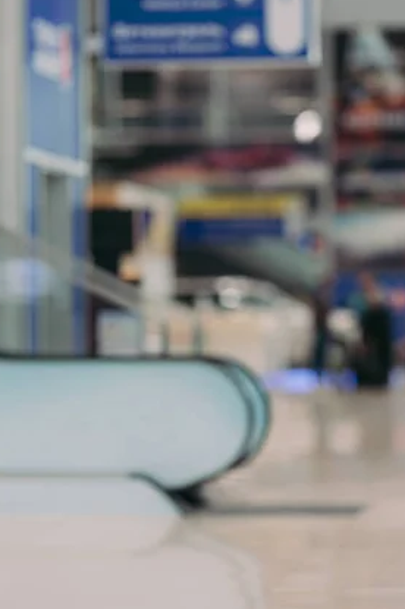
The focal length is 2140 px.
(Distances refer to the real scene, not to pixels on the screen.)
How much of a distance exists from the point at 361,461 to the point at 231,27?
5.77 meters

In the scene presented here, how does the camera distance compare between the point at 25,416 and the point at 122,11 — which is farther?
the point at 122,11

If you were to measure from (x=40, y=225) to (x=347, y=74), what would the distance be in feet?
76.5

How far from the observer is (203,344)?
14825mm

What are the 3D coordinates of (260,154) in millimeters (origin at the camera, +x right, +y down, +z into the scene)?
(1123, -2901, 41368)

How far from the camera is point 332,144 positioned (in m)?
38.7

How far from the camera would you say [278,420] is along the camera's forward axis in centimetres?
2022

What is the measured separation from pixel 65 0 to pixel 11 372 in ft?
12.8

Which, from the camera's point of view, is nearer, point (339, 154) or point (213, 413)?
point (213, 413)

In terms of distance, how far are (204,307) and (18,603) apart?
24674mm

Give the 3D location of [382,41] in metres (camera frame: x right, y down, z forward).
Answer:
(3.11, -4.54, 36.85)

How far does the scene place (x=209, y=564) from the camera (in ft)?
31.1

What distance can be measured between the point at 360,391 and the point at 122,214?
3665 mm

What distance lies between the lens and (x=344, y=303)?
126 ft

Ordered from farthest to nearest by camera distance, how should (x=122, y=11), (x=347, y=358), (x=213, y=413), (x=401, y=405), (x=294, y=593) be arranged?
(x=347, y=358), (x=401, y=405), (x=122, y=11), (x=213, y=413), (x=294, y=593)

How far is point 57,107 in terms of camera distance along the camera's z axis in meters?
15.1

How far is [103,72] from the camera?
43614 millimetres

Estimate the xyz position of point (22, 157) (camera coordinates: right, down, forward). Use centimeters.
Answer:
(-117, -95, 1390)

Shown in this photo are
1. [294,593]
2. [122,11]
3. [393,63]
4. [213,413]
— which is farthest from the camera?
[393,63]

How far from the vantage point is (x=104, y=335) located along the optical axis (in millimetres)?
13990

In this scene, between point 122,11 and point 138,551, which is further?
point 122,11

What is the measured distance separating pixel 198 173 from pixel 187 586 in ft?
110

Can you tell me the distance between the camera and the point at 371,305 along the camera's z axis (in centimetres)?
2791
